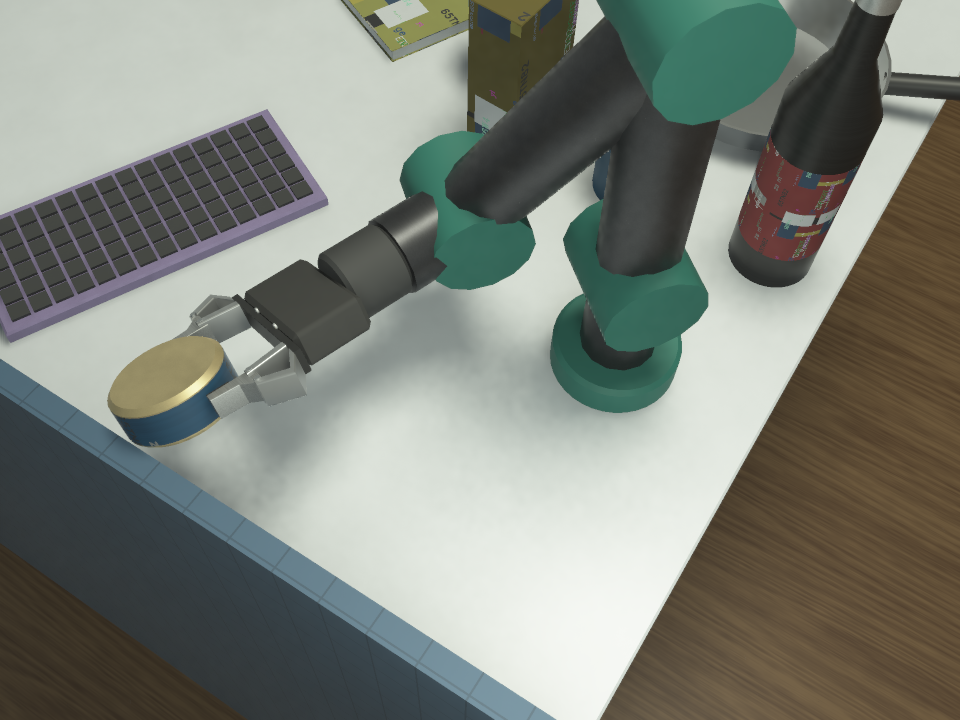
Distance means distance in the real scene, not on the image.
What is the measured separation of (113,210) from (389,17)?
355mm

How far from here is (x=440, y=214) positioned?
75.6 cm

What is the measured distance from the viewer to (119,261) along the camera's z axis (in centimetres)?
91.2

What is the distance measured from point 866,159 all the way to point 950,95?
96 millimetres

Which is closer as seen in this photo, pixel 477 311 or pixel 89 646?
pixel 477 311

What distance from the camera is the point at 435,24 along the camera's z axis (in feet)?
3.546

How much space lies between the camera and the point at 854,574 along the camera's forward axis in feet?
5.628

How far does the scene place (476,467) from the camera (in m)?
0.834

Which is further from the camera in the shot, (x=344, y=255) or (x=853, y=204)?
(x=853, y=204)

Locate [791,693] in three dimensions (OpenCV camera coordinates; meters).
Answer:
(0.483, 0.517, 1.612)

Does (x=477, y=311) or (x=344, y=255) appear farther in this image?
(x=477, y=311)

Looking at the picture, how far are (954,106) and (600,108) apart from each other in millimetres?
1970

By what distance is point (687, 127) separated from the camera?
0.606m

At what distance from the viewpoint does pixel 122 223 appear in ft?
3.063

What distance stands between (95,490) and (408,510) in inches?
9.55

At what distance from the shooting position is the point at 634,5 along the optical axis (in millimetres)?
551

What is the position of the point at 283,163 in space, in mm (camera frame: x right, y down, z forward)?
(-184, -184, 975)
